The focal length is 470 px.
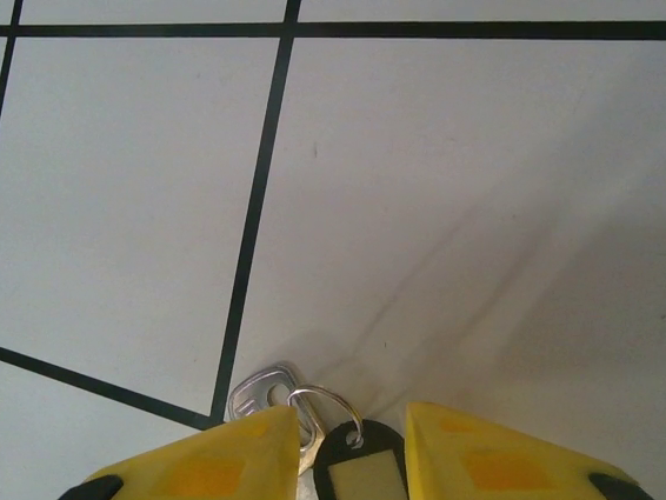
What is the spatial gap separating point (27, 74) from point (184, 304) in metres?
0.094

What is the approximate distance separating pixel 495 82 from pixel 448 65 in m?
0.011

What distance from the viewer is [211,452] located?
7.1 cm

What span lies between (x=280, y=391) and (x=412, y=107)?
0.072m

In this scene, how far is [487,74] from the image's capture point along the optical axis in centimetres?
9.9

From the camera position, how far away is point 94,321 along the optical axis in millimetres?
130

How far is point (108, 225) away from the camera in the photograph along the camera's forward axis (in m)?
0.131

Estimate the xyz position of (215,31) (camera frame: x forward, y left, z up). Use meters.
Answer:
(0.124, 0.031, 0.058)

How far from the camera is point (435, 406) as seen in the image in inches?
3.39

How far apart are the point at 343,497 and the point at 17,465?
4.01 inches

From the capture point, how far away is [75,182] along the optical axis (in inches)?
5.37

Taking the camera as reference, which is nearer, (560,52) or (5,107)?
(560,52)

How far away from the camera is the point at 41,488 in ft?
0.429

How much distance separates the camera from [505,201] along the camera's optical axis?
95 millimetres

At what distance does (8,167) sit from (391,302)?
12.9cm

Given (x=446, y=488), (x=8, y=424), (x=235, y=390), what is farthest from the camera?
(x=8, y=424)

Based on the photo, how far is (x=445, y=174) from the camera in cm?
10.0

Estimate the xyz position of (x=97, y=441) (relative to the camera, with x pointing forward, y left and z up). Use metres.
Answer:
(0.126, 0.064, -0.052)

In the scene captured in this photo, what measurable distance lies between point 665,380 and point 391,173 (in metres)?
0.067

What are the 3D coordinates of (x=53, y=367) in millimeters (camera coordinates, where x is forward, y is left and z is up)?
(133, 80, -34)

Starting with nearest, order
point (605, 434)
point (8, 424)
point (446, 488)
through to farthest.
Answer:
point (446, 488)
point (605, 434)
point (8, 424)

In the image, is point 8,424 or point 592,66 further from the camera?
point 8,424

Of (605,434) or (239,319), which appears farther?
(239,319)
